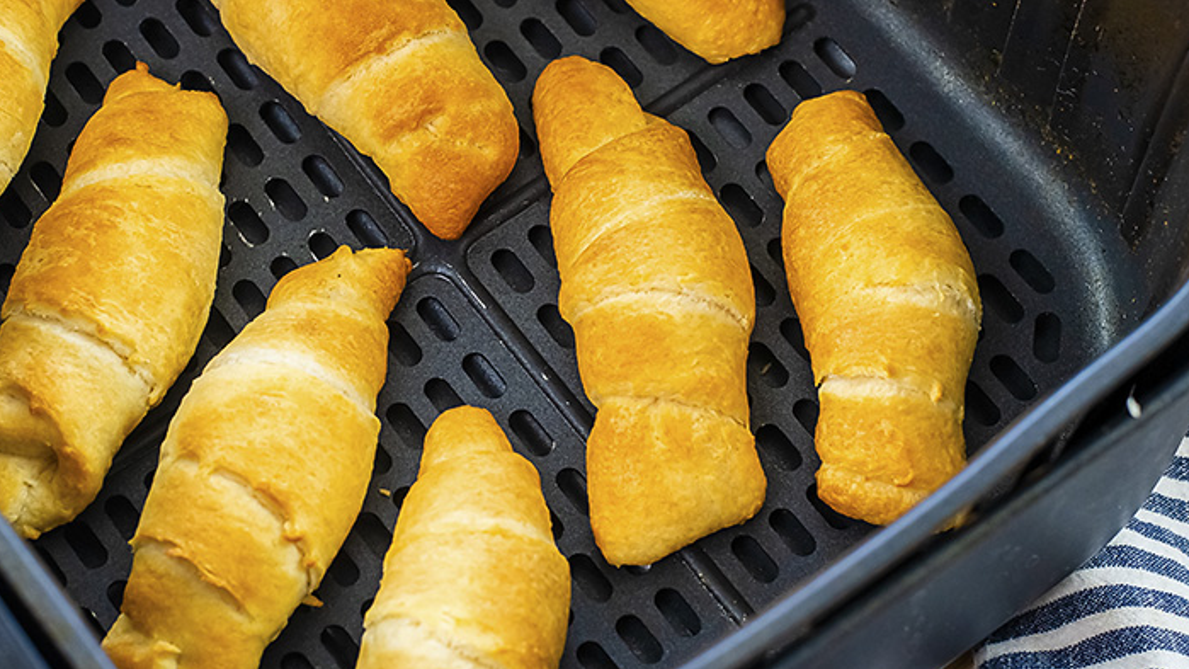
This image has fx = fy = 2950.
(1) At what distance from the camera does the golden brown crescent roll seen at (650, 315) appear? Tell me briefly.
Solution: 22.6 inches from the camera.
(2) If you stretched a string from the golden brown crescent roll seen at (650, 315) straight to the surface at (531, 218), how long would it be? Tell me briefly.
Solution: Looks like 1.8 inches.
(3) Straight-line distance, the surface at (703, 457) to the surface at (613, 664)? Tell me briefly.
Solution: 1.7 inches or so.
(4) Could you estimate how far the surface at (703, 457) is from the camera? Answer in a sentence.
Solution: The camera is 22.1 inches from the surface at (703, 457).
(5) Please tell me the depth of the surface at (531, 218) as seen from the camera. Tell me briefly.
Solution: Depth: 24.0 inches.
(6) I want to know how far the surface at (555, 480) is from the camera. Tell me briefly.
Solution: 22.8 inches from the camera.
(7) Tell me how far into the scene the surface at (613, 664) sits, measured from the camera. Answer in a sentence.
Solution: The surface at (613, 664) sits about 22.0 inches away.
